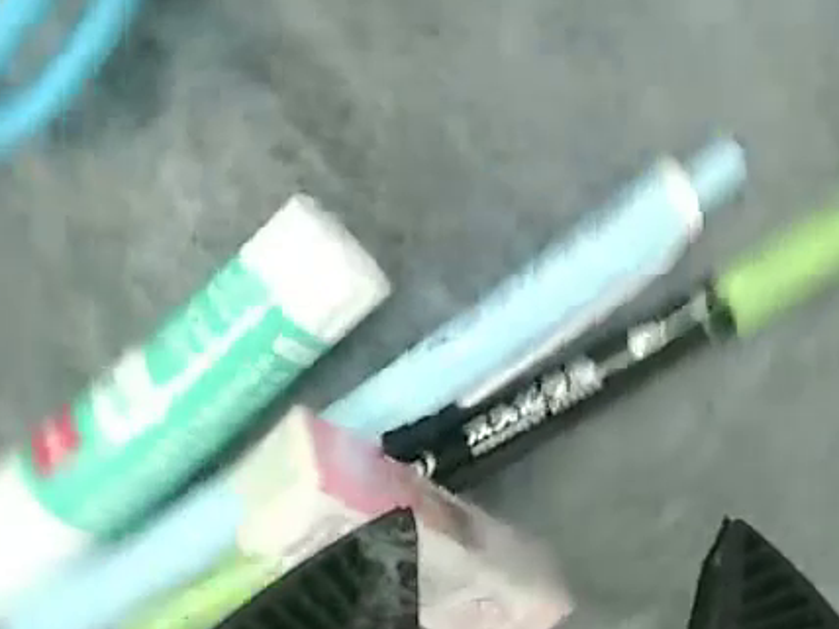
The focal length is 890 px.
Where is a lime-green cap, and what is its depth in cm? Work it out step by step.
Location: (826, 243)
Endpoints: (778, 234), (814, 290)
Size in pixels = √((814 − 778)² + (290 − 234)²) = 67 px
Actual size ≈ 1.1 cm
Distance = focal length × actual size / size in pixels = 890 × 1.1 / 67 = 14.6 cm
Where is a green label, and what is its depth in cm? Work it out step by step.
Location: (171, 400)
Endpoints: (47, 508), (280, 308)
Size in pixels = √((280 − 47)² + (508 − 308)²) = 307 px
Actual size ≈ 4.6 cm
Distance = focal length × actual size / size in pixels = 890 × 4.6 / 307 = 13.3 cm
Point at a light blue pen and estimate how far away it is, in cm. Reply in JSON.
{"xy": [620, 247], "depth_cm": 14.3}
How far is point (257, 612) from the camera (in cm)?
10.5
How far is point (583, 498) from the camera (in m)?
0.16
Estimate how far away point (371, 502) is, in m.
0.13
